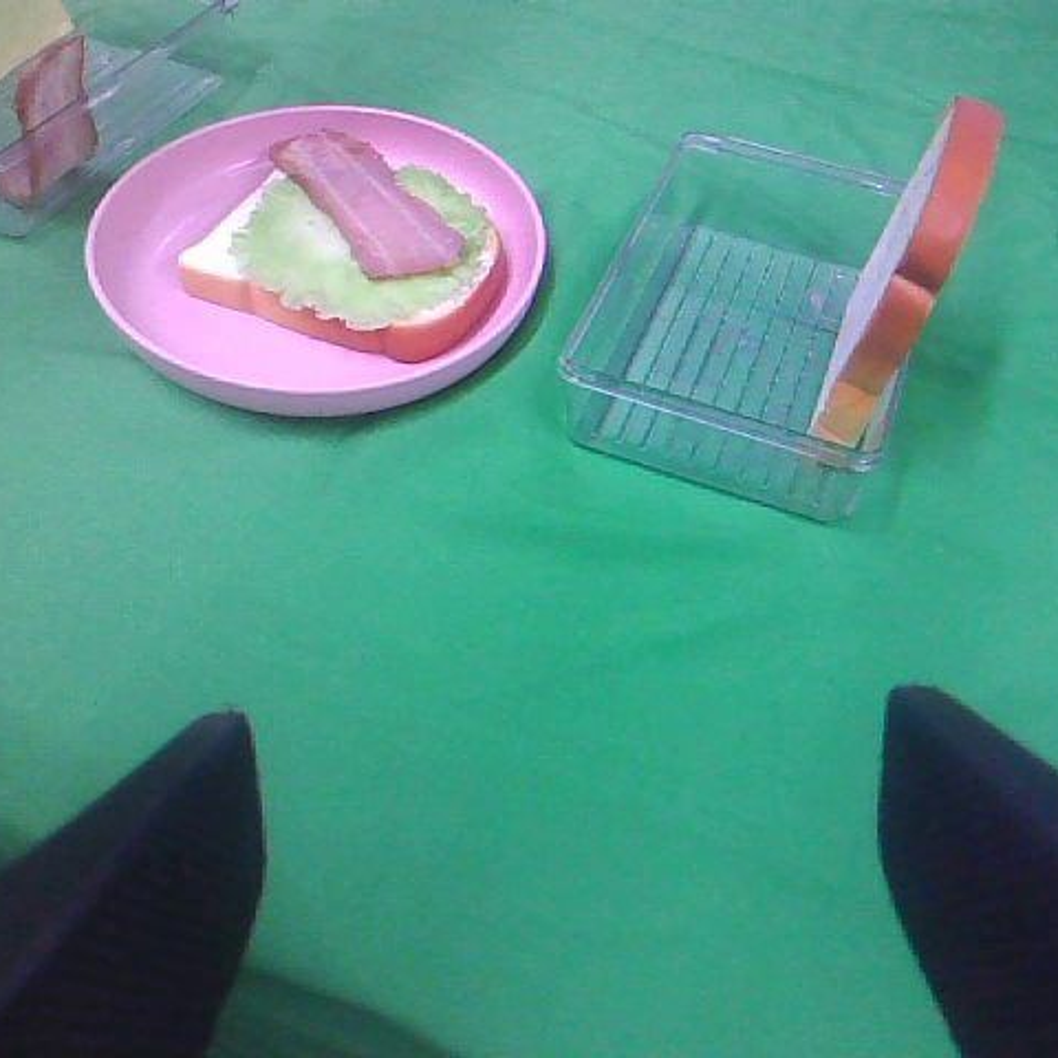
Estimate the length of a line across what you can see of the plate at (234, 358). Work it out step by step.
Real size ≈ 20.2 cm
Edge pixels: (87, 261), (543, 261)
Apparent size = 543 - 87 = 456 px
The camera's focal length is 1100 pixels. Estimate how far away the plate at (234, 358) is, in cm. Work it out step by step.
Depth = focal length * real size / apparent size = 1100 * 20.2 / 456 = 48.7 cm
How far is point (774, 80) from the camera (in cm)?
68.0
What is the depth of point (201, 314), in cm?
50.6
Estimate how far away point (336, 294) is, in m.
0.49
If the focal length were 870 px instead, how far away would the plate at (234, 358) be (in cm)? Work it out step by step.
Depth = focal length * real size / apparent size = 870 * 20.2 / 456 = 38.5 cm
